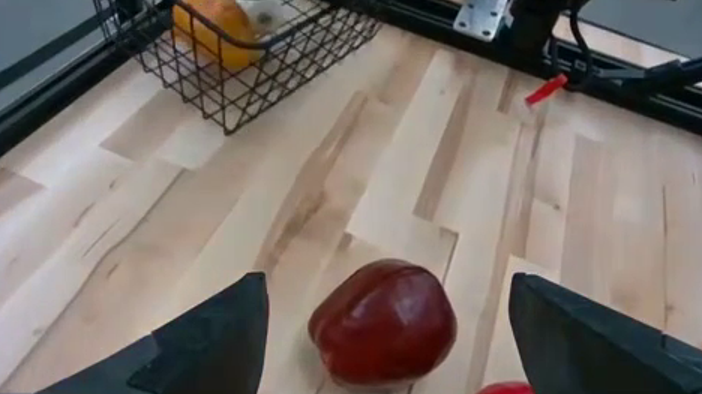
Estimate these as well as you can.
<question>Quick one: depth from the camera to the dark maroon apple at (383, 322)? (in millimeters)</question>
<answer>270 millimeters.</answer>
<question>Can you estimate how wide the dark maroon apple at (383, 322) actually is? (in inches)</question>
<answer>3.2 inches.</answer>
